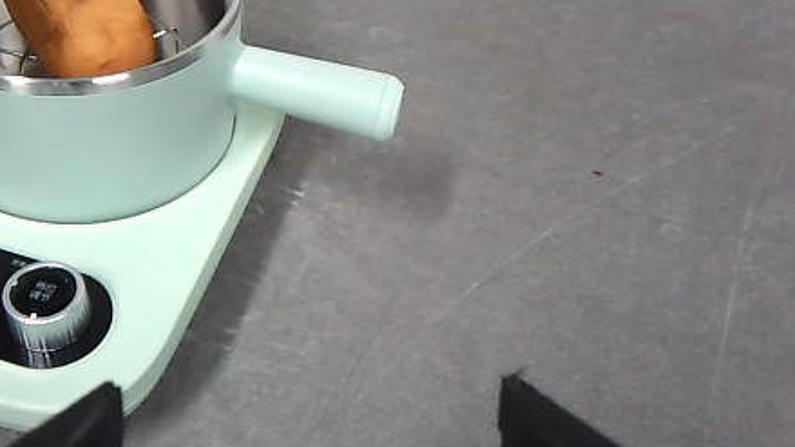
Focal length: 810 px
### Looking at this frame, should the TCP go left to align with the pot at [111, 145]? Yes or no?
Yes.

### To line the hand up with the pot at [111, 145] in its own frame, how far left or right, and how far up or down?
Left 8.7 cm and down 3.1 cm.

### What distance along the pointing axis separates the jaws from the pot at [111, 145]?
23.9 cm.

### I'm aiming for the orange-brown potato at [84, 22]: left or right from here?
Left.

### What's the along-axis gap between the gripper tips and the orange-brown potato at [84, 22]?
26.8 cm.

